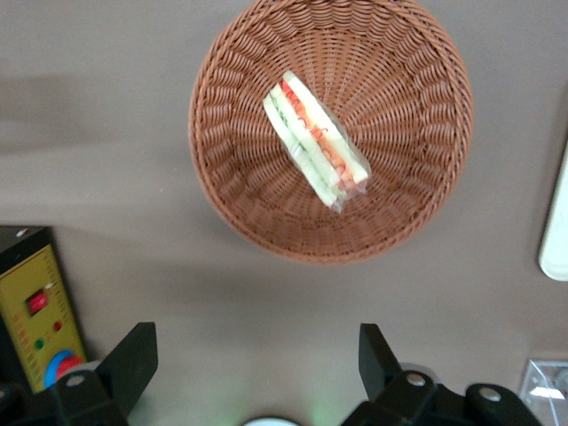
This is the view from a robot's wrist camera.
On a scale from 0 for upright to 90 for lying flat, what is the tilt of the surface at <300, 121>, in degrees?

44 degrees

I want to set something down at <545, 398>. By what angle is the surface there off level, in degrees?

7 degrees

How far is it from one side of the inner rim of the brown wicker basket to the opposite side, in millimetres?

275 mm

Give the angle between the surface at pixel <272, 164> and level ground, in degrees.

9 degrees

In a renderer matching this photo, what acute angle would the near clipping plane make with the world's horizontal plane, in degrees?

22 degrees

